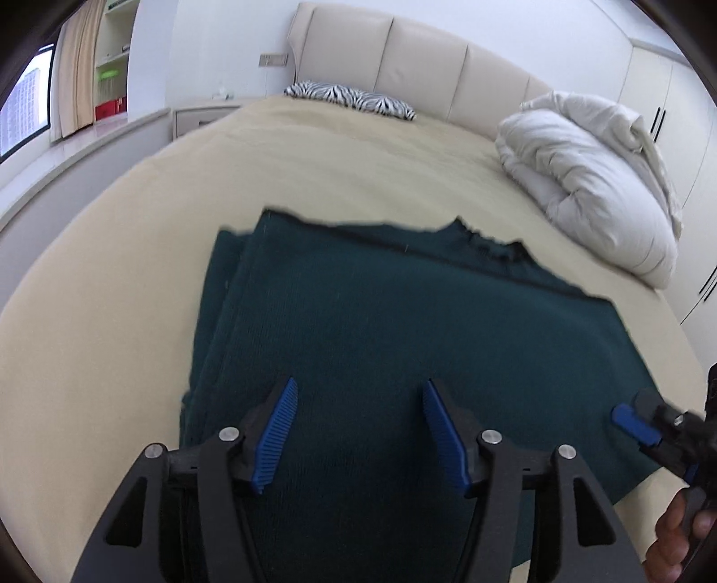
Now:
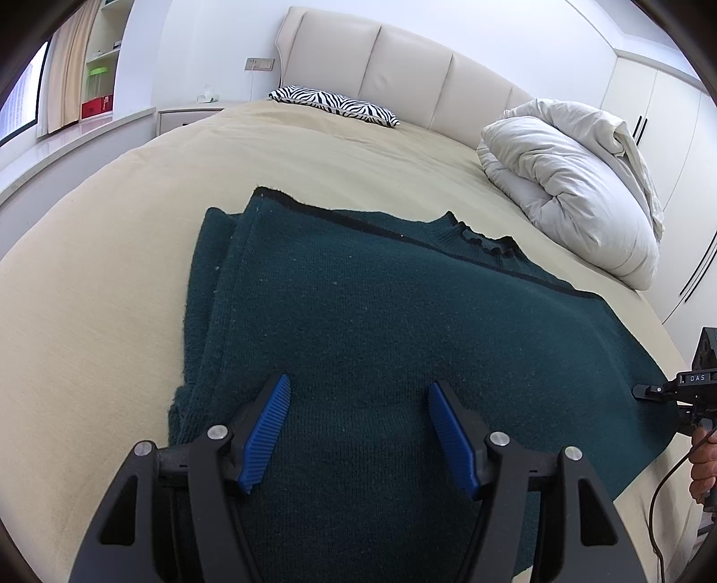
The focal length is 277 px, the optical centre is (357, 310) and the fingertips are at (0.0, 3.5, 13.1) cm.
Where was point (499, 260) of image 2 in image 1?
[507, 267]
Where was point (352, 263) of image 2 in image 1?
[355, 276]
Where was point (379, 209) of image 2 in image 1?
[388, 217]
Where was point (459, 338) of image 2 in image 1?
[458, 348]
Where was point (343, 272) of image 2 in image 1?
[346, 285]
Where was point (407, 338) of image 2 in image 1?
[406, 347]
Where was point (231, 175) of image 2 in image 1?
[243, 185]
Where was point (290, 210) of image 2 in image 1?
[296, 228]
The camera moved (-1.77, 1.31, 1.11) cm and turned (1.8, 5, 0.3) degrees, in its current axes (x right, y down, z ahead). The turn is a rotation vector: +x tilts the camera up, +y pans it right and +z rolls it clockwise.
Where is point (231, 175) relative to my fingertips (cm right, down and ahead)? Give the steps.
Match in image 1: (243, 185)
Lens distortion: too large to triangulate
Depth ≈ 24.9 cm
Right of the camera ≈ -13.5 cm
Down from the camera ≈ -14.6 cm
Offset = (right, down, depth) - fingertips = (-13.5, -14.6, 24.9) - (0.0, 3.5, 13.1) = (-13.5, -18.1, 11.8) cm
Between the fingers? no
